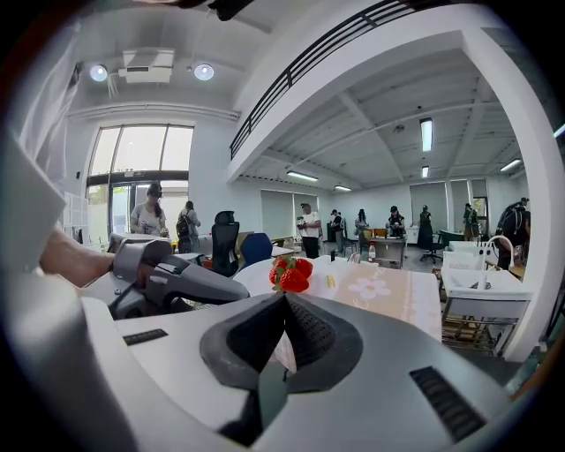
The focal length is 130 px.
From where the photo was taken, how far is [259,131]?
2080mm

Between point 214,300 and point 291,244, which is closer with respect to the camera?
point 214,300

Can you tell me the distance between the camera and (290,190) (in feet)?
17.22

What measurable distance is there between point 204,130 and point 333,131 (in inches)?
161.41

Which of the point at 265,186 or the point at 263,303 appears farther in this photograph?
the point at 265,186

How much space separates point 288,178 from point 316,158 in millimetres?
1585

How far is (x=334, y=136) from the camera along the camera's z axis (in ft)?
7.45

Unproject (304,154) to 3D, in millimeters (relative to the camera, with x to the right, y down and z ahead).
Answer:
(465, -1786, 3012)

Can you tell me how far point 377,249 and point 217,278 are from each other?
3.80 meters

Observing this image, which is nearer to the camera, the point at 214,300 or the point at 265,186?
the point at 214,300

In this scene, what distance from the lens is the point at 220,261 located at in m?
1.52

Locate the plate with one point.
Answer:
(257, 275)

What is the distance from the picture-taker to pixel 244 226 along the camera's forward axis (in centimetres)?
431.7

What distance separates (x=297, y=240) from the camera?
4.92 metres

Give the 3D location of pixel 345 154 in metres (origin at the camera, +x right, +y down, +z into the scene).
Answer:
(1.560, -1.855, 3.022)

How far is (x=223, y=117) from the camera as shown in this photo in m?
3.70

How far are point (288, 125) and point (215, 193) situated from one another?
311.0 centimetres

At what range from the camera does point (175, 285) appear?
105mm
